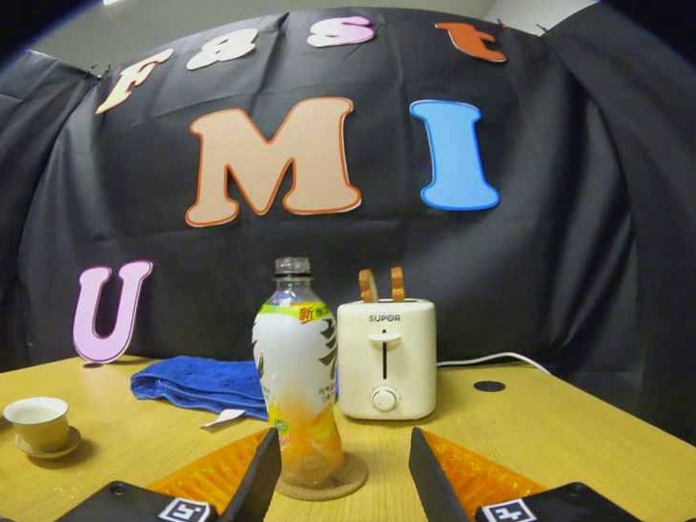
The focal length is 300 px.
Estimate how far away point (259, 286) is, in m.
0.602
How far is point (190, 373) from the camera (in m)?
0.462
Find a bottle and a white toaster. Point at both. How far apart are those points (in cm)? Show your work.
Bottle: at (294, 342), depth ≈ 19.3 cm
White toaster: at (386, 327), depth ≈ 34.7 cm
Gap across the image ≈ 7.9 cm
Depth gap = 34.7 − 19.3 = 15.4 cm
Total distance = √(gap across the image² + depth gap²) = √(7.9² + 15.4²) = 17.3 cm
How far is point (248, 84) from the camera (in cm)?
51.0
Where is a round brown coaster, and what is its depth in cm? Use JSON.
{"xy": [348, 479], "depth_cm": 22.2}
